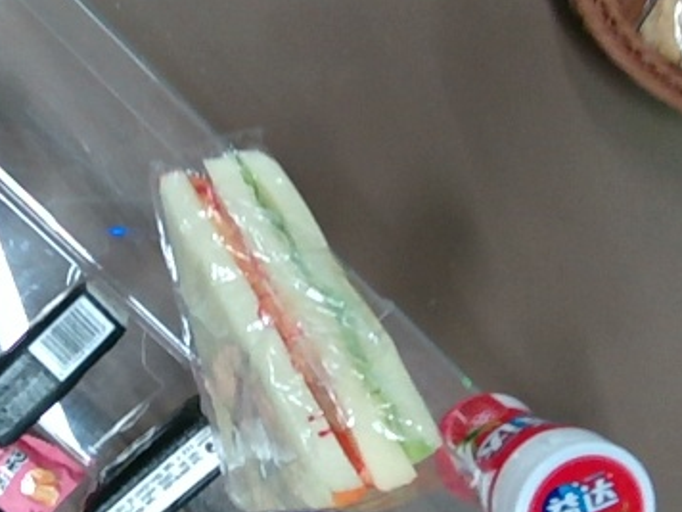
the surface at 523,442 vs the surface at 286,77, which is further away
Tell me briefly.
It's the surface at 286,77.
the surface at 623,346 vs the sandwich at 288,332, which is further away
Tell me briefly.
It's the surface at 623,346.
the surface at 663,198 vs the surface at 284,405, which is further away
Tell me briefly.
It's the surface at 663,198.
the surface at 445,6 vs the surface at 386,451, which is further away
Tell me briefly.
It's the surface at 445,6.
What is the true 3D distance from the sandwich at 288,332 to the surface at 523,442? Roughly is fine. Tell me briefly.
Somewhere around 101 mm.
